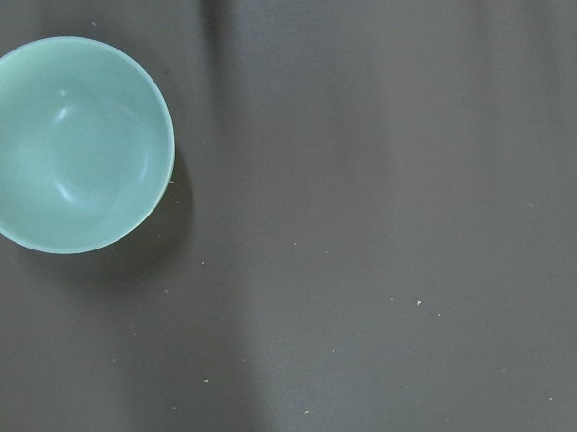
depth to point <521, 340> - 33.7 centimetres.
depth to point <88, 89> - 31.4 centimetres.
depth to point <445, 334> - 33.5 centimetres.
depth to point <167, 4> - 33.2 centimetres.
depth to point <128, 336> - 32.9 centimetres.
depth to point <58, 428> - 32.7 centimetres.
